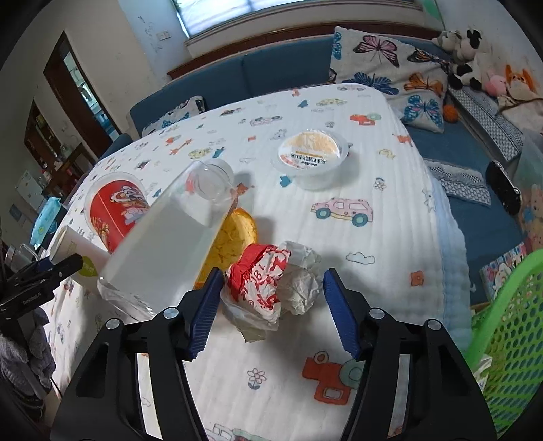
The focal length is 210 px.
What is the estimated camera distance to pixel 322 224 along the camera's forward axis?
164 mm

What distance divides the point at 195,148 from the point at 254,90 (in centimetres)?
90.0

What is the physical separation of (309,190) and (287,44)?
1.040 metres

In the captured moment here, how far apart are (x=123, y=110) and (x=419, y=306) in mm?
2170

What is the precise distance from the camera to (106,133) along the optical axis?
194.1 cm

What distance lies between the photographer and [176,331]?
6.7 cm

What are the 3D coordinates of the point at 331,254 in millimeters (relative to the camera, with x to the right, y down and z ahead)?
(42, 26, 147)

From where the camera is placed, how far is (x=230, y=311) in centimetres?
10.2

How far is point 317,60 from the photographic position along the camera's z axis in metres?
0.793

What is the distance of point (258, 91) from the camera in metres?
0.997

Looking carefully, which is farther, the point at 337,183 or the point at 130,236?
the point at 337,183

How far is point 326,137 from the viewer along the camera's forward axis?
18.5 cm

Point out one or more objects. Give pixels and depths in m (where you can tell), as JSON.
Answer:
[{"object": "clear bottle", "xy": [163, 251]}, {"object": "crumpled red-and-white wrapper", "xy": [272, 288], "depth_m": 0.093}, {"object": "green basket", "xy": [509, 326]}]

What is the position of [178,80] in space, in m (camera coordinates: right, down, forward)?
(-0.628, -0.913, 1.052)

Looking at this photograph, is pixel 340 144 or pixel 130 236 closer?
pixel 130 236

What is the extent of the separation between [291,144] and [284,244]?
0.113 m

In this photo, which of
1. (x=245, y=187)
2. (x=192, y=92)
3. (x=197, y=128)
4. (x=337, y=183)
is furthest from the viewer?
(x=192, y=92)

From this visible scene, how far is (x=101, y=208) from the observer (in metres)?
0.158
